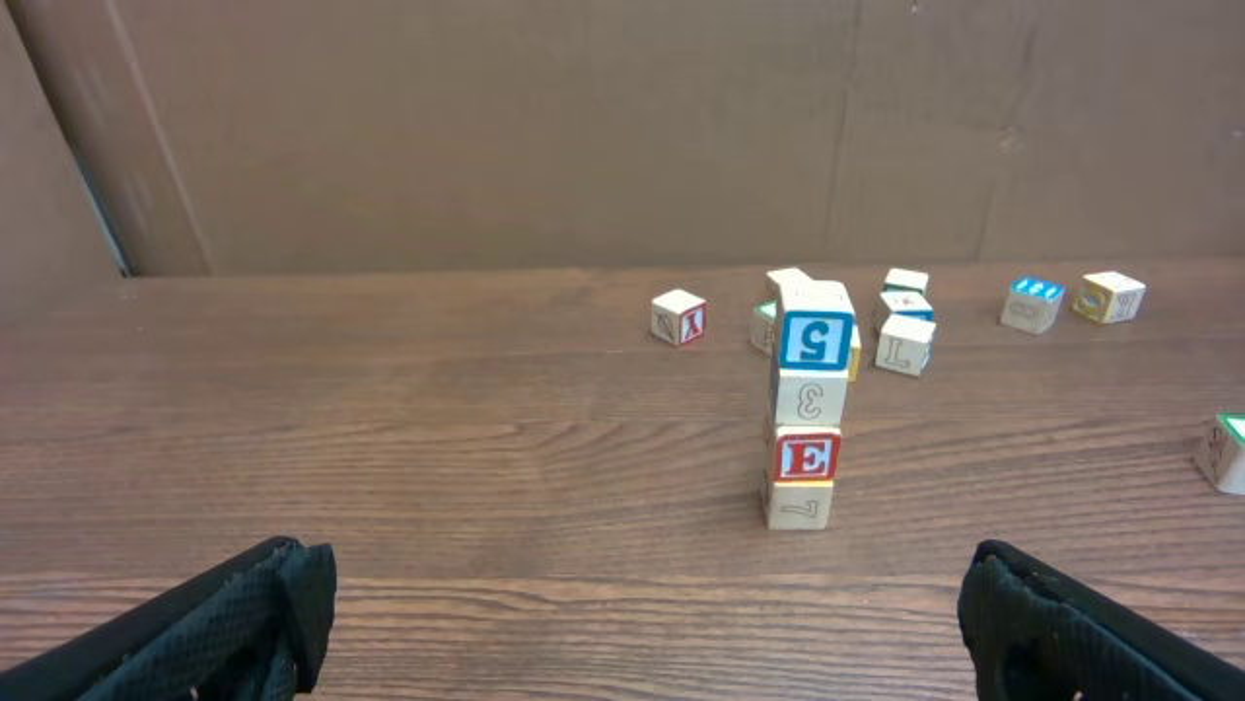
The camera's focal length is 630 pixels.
As the camera sees it, getting the stray cube at x=1035, y=298 to the white cube at x=909, y=281 takes a move of 84 millimeters to the left, 16 millimeters up and 27 millimeters forward.
If the robot picked up the J-marked cube at x=681, y=318, it would carry it to the stray cube at x=1035, y=298 by moving it to the right in the frame.
